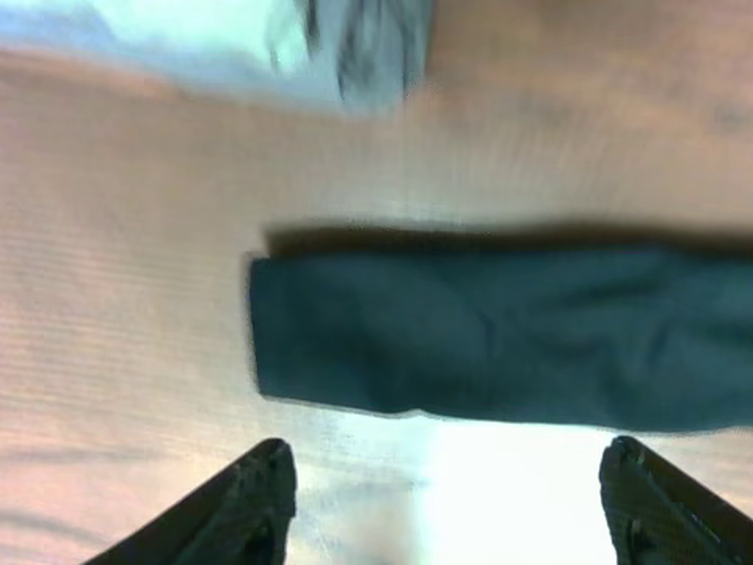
Operator: How far must the arm move sideways so the gripper is aligned with the black cloth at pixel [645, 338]? Reply in plain English.
Robot: 9.0cm to the right to line up with the black cloth.
Operator: How far must the jaws travel forward to reach the level of the black cloth? Reply in plain English.
Robot: About 12.7cm, forward only.
